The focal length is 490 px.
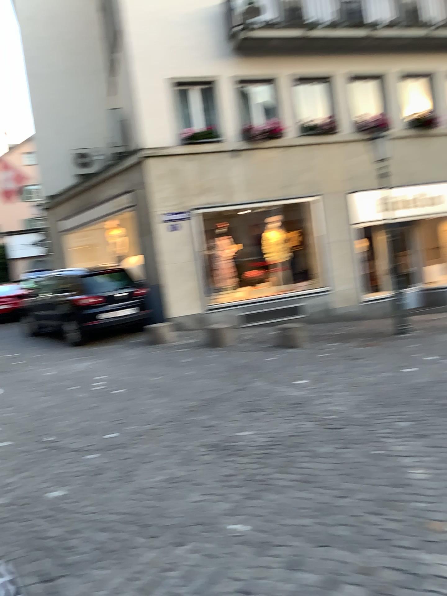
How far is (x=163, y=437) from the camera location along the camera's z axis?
4344mm

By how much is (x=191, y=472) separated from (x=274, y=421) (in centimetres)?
120

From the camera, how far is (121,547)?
2668mm

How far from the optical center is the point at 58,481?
3.65 m

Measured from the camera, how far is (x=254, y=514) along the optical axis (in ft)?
9.45

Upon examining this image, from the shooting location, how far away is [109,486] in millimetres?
3463

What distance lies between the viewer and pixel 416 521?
8.71 ft

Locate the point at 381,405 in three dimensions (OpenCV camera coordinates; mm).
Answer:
(1518, 1083, 4711)

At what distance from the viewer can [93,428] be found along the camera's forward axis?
477 centimetres

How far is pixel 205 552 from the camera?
8.37 ft

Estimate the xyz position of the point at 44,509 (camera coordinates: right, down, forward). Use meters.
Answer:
(-1.16, 1.43, 3.23)

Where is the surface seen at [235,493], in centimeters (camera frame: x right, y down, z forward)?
(8, 130, 317)

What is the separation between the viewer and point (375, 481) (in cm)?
317

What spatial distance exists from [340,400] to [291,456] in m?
1.45
